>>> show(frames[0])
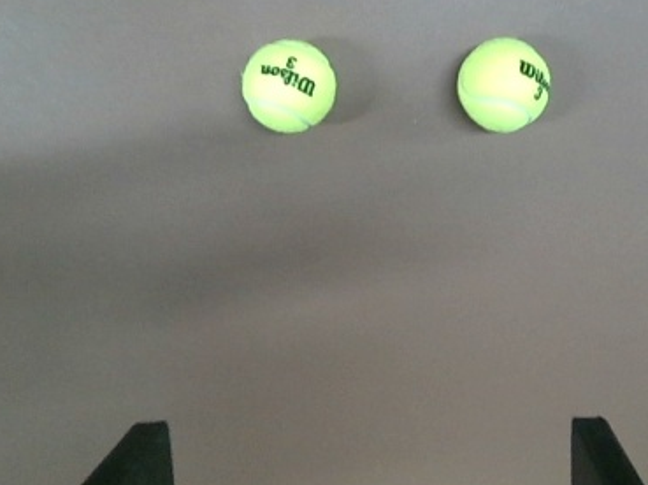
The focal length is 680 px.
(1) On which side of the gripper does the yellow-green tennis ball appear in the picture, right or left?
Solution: right
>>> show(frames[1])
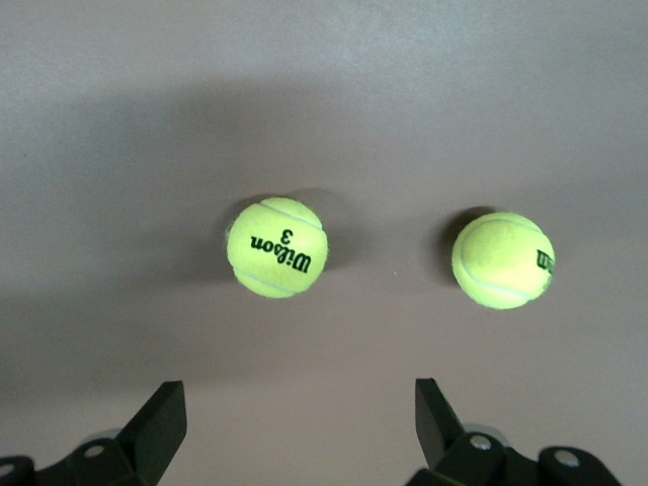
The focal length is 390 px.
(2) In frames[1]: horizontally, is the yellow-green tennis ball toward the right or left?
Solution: right
